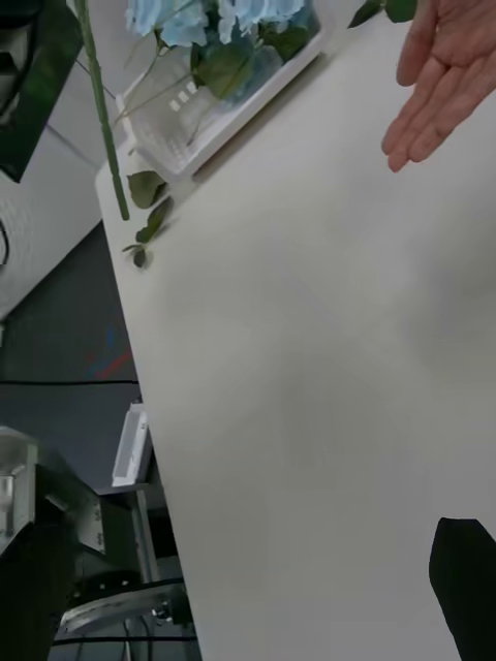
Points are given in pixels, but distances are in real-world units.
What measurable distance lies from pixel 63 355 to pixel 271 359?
2011mm

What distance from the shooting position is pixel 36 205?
2256mm

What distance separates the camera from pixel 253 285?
0.533 metres

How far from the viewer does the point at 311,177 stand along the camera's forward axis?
0.554 metres

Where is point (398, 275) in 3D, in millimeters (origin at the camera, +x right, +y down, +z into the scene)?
(159, -58, 415)

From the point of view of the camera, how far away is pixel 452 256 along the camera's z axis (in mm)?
389

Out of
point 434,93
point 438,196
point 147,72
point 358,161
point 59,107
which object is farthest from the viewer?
point 59,107

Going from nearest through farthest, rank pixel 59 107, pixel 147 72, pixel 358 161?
1. pixel 358 161
2. pixel 147 72
3. pixel 59 107

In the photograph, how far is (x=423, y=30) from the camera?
0.928 ft

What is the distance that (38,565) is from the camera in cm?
8.7

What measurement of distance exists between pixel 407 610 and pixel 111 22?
2344 mm

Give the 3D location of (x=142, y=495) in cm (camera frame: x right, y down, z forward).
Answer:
(-17.8, 29.0, 71.6)

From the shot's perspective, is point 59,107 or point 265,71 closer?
point 265,71

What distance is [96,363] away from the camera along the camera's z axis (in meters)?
1.999

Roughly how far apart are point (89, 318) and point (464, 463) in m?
2.151

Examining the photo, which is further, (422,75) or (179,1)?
(179,1)

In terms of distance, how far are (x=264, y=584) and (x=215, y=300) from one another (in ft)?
1.129

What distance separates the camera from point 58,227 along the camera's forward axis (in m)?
2.409

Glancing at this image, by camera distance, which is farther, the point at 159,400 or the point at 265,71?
the point at 265,71

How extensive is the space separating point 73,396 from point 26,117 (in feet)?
4.021

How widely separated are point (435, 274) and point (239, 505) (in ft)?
0.992

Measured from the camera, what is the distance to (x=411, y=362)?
1.214ft

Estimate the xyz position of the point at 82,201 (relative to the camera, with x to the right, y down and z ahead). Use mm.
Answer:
(-922, -747, 2319)
